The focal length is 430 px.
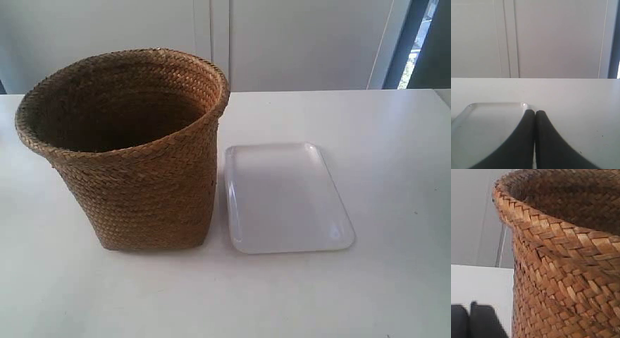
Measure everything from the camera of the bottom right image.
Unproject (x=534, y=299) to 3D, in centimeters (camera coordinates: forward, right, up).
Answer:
(30.6, -0.1, -3.1)

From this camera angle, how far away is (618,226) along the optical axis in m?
0.471

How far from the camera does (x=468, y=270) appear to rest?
0.782 meters

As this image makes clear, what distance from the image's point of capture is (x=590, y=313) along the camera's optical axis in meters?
0.268

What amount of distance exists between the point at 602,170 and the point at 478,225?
736mm

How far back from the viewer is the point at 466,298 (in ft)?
2.188

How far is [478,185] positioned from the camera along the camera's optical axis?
112.1 centimetres

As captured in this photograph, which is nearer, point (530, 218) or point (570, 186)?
point (530, 218)

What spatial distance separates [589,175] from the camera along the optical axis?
1.475 feet

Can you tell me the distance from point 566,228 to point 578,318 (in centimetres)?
6.2

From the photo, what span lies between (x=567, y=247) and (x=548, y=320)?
2.75 inches

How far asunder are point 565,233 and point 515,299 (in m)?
0.125

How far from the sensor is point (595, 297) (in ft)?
0.863

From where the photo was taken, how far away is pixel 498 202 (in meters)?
0.300

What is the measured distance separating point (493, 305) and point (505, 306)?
0.019 m

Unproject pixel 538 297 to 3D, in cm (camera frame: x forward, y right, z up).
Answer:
(30.1, 0.2, -3.0)

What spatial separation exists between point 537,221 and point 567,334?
7.8 cm

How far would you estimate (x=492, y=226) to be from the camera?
116.9 centimetres

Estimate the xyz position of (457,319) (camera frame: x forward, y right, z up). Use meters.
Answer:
(0.104, -0.019, -0.016)

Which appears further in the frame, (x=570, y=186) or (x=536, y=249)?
(x=570, y=186)
